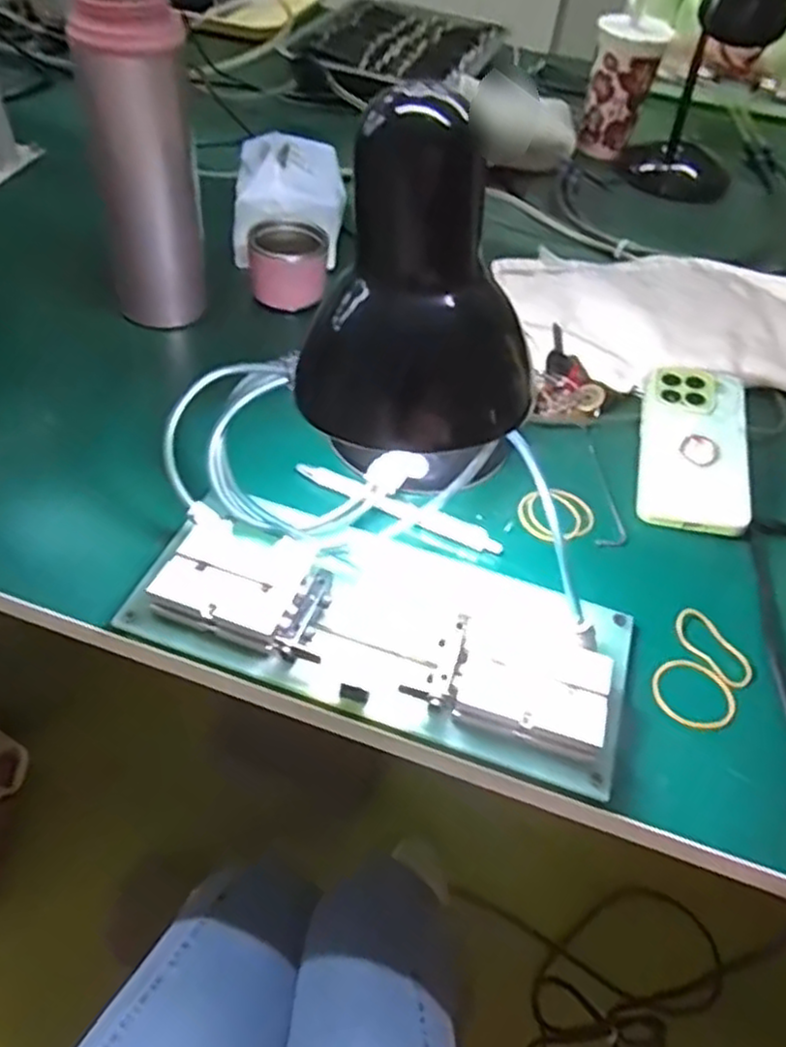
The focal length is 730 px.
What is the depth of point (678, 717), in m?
0.414
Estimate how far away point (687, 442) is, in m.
0.534
